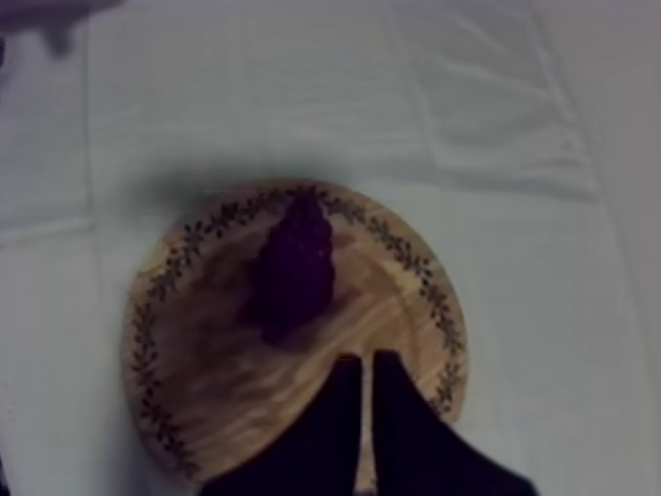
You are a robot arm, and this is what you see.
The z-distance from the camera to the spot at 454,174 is 50 centimetres.
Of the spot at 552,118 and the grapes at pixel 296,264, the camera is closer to the grapes at pixel 296,264.
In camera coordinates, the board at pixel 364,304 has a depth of 46 centimetres.
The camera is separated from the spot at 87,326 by 40 centimetres.
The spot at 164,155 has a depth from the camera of 44 centimetres.
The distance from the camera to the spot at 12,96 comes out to 42 centimetres.
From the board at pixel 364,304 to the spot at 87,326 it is 25 centimetres.
